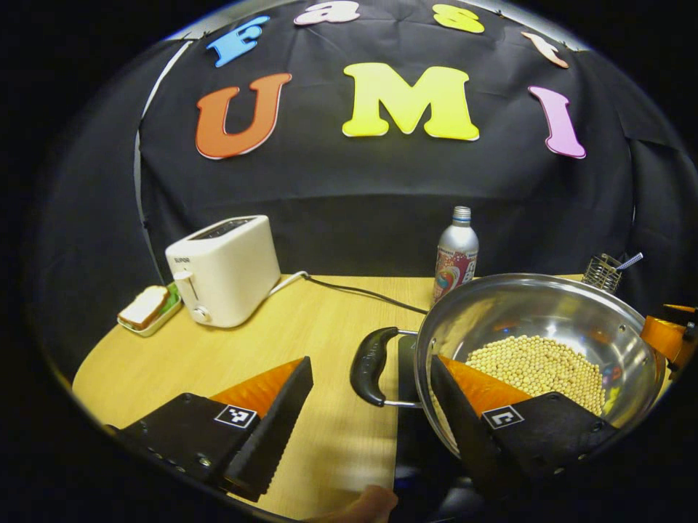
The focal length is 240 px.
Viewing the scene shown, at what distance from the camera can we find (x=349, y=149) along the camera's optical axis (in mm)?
522

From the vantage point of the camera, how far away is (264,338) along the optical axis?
32.6cm

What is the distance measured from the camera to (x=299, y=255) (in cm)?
63.0

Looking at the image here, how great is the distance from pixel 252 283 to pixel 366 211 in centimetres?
33.6

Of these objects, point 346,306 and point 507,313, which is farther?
point 346,306

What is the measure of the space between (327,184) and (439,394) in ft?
1.822

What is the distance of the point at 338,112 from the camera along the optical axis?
19.13 inches

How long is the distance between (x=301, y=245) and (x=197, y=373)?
448 mm

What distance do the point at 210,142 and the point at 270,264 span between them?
1.562 feet

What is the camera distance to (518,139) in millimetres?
408

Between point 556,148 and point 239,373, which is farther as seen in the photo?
point 556,148

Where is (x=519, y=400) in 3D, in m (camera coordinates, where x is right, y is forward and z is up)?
(0.076, 0.067, -0.074)

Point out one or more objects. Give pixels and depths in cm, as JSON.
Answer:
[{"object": "toaster", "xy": [223, 271], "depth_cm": 31.3}, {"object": "light wood-grain table", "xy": [323, 327], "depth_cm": 34.9}]

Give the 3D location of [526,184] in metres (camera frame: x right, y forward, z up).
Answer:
(0.455, 0.445, 0.236)

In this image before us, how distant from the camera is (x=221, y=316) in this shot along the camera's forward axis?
325 mm

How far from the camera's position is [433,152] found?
1.630 ft

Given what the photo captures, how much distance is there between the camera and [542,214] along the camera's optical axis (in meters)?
0.454

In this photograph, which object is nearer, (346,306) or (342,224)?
(346,306)
